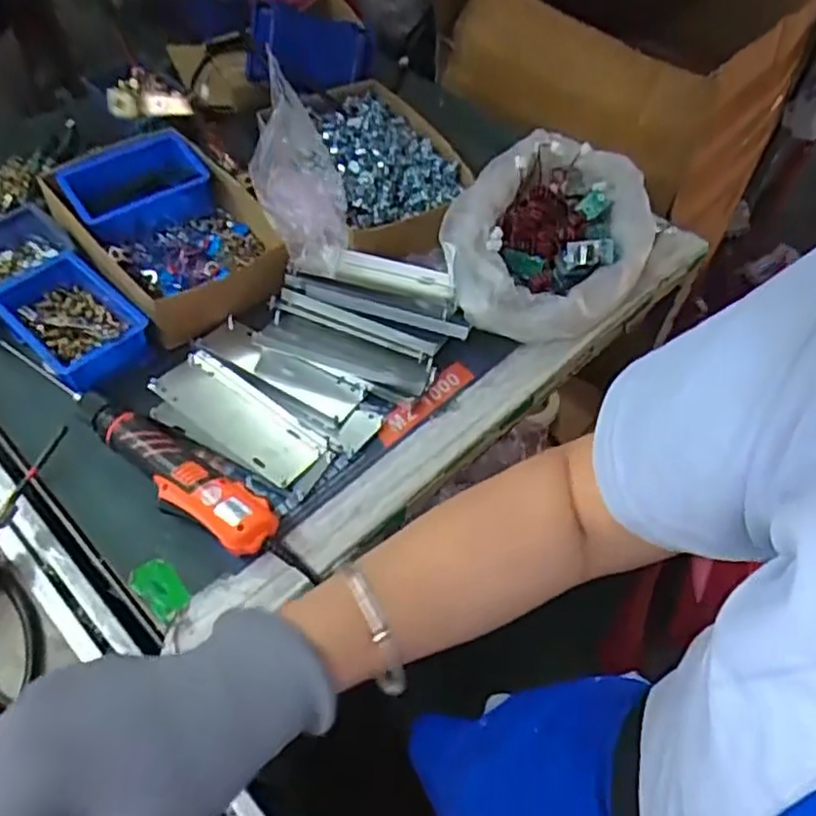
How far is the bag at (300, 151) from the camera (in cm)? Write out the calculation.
Edges: (267, 47), (331, 276)
Physical size parallel to the image plane ≈ 25.1 cm
Size in pixels = √((331 − 267)² + (276 − 47)²) = 238 px
Focal length ≈ 710 px
Distance from the camera = focal length × physical size / size in pixels = 710 × 25.1 / 238 = 74.9 cm
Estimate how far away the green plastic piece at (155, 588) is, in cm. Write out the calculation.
Edges: (139, 564), (180, 613)
Physical size parallel to the image plane ≈ 5.4 cm
Size in pixels = √((180 − 139)² + (613 − 564)²) = 64 px
Distance from the camera = focal length × physical size / size in pixels = 710 × 5.4 / 64 = 59.9 cm
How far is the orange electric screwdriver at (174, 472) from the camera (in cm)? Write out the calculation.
Edges: (96, 412), (273, 537)
Physical size parallel to the image plane ≈ 19.6 cm
Size in pixels = √((273 − 96)² + (537 − 412)²) = 217 px
Distance from the camera = focal length × physical size / size in pixels = 710 × 19.6 / 217 = 64.1 cm
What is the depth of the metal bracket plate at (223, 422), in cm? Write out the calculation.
Edges: (164, 372), (301, 474)
Physical size parallel to the image plane ≈ 16.7 cm
Size in pixels = √((301 − 164)² + (474 − 372)²) = 171 px
Distance from the camera = focal length × physical size / size in pixels = 710 × 16.7 / 171 = 69.3 cm
